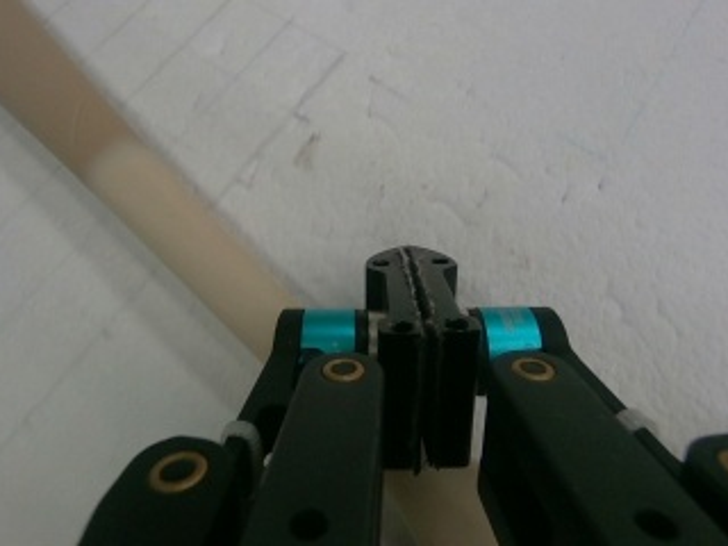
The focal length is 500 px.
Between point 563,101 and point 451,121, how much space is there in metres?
0.030

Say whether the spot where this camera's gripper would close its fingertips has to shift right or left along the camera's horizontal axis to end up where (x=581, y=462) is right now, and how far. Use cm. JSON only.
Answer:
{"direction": "right", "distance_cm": 1.6}

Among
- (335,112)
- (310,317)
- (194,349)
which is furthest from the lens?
(335,112)

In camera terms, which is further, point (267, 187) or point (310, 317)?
point (267, 187)

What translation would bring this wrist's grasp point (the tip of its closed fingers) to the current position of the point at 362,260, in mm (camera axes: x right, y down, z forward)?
(-7, -9, 2)

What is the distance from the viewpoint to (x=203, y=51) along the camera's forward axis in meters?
0.134

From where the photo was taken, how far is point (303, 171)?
0.399 feet

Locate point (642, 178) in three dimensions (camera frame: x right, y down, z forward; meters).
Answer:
(0.069, -0.023, 0.123)

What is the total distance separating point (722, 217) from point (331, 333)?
0.102 metres

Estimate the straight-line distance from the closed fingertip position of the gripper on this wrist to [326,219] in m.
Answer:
0.025

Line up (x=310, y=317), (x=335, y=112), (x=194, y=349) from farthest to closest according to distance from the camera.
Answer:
(x=335, y=112), (x=194, y=349), (x=310, y=317)

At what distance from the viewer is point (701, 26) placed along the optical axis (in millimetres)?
139

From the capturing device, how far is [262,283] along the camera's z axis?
0.103 meters

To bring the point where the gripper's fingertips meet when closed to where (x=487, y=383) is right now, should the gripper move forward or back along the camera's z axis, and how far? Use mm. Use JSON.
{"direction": "back", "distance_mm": 41}

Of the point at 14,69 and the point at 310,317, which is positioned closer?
the point at 310,317

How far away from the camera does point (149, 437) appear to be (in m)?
0.101

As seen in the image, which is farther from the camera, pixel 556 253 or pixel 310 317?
pixel 556 253

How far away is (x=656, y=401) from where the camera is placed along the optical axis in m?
0.105

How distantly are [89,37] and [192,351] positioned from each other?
0.312 feet

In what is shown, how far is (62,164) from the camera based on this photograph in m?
0.121

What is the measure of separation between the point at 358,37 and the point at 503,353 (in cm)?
10.1

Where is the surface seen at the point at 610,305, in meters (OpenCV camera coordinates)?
(0.055, 0.007, 0.112)

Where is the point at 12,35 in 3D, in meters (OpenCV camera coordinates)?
(-0.096, -0.065, 0.133)

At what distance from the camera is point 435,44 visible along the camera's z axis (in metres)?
0.135

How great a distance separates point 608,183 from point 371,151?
0.059 metres

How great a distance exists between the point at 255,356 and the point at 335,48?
8.6 cm

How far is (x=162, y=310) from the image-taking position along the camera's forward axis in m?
0.110
